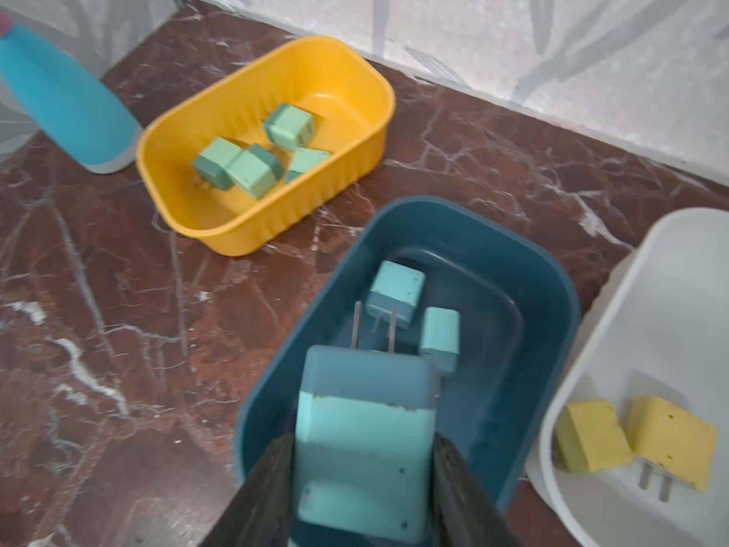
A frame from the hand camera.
1. Depth to the point at (243, 348), please. Report lengths in cm.
28.7
2. Estimate the distance from the camera to the point at (51, 336). Report lengths in cm.
30.2
3. What is the true 3D distance from the point at (3, 37) to the point at (243, 348)? Report lengths in cm.
33.6
4. How far back from the lens is the point at (3, 37)? Report lengths in cm.
26.7
5. Is the point at (637, 441) in front of the point at (392, 128), as seen from the camera? (Y/N)
Y
